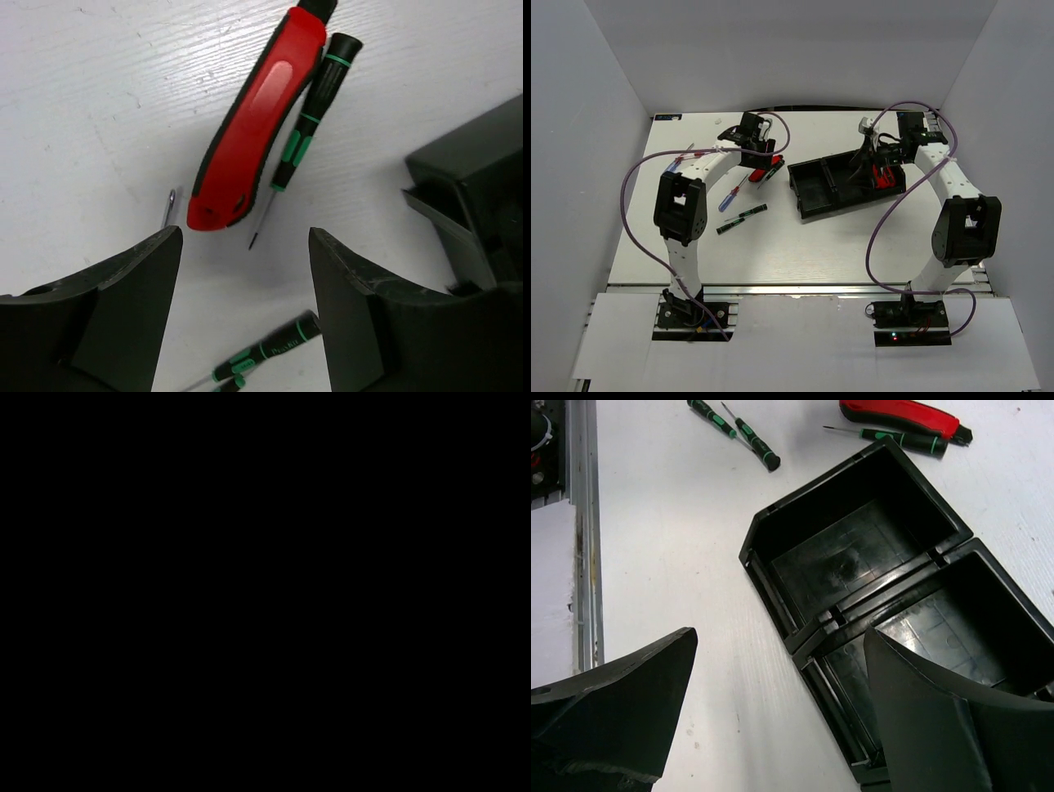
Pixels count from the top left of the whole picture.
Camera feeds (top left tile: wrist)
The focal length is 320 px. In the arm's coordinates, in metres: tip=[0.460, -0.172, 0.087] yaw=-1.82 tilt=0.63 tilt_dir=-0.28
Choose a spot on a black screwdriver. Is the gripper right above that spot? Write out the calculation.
Black screwdriver: at (304, 135)
Spot straight below the gripper: (245, 205)
Error right in the image ≈ 0.036 m
Error up in the image ≈ 0.042 m
Image right, in the arm's axes = (cos(yaw), sin(yaw)) = (cos(-1.82), sin(-1.82)) = (-0.247, -0.969)
Image up, in the arm's axes = (-sin(yaw), cos(yaw)) = (0.969, -0.247)
Move = error right * image right + error up * image up = 0.036 * (-0.247, -0.969) + 0.042 * (0.969, -0.247) = (0.032, -0.045) m
Goal = tip + move = (0.460, -0.172) + (0.032, -0.045) = (0.492, -0.217) m
Distance to move = sqrt(0.032^2 + (-0.045)^2) = 0.055 m
Lined up (within 0.02 m)? 0.055 >= 0.02, so no
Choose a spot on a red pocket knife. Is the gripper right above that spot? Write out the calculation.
Red pocket knife: at (253, 122)
Spot straight below the gripper: (245, 205)
Error right in the image ≈ 0.006 m
Error up in the image ≈ 0.050 m
Image right, in the arm's axes = (cos(yaw), sin(yaw)) = (cos(-1.82), sin(-1.82)) = (-0.247, -0.969)
Image up, in the arm's axes = (-sin(yaw), cos(yaw)) = (0.969, -0.247)
Move = error right * image right + error up * image up = 0.006 * (-0.247, -0.969) + 0.050 * (0.969, -0.247) = (0.047, -0.018) m
Goal = tip + move = (0.460, -0.172) + (0.047, -0.018) = (0.507, -0.190) m
Distance to move = sqrt(0.047^2 + (-0.018)^2) = 0.050 m
Lined up (within 0.02 m)? 0.050 >= 0.02, so no
